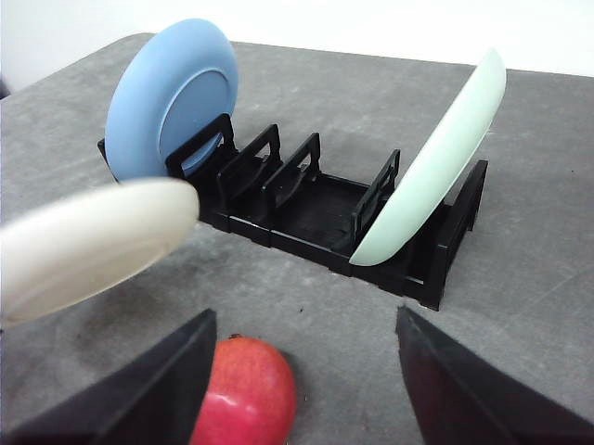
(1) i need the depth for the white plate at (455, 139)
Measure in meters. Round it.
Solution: 0.25 m
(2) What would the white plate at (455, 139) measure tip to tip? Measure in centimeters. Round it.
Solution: 16 cm
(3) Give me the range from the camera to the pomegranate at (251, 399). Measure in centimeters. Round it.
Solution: 25 cm
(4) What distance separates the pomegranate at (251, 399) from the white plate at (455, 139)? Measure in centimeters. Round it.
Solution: 20 cm
